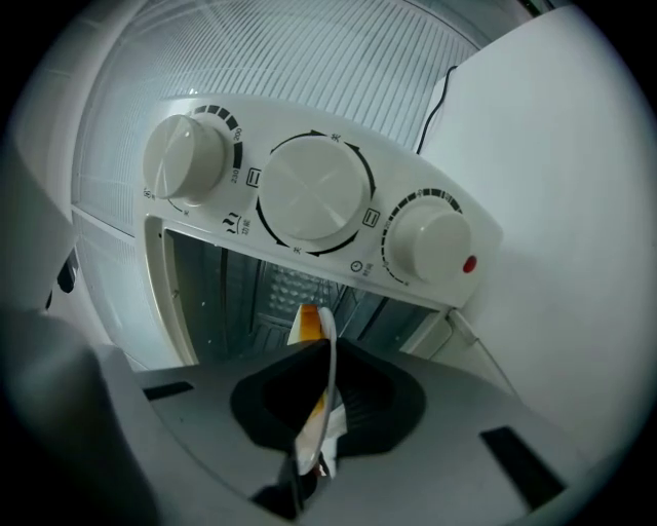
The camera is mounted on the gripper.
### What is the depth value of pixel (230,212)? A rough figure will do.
about 6 centimeters

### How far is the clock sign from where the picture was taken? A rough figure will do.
about 8 centimeters

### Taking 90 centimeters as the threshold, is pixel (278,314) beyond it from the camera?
nope

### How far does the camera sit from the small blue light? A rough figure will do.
not in this picture

